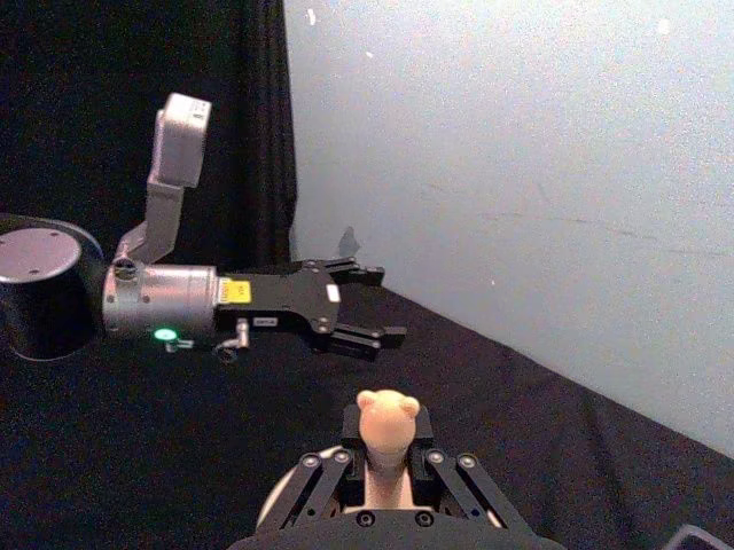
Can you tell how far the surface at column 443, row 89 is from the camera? Depth: 23.8 inches.
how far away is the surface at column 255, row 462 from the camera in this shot Depth: 14.8 inches.
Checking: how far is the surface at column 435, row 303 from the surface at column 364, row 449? Around 22.0 inches, point to point.
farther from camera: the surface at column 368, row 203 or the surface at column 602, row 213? The surface at column 368, row 203 is farther.
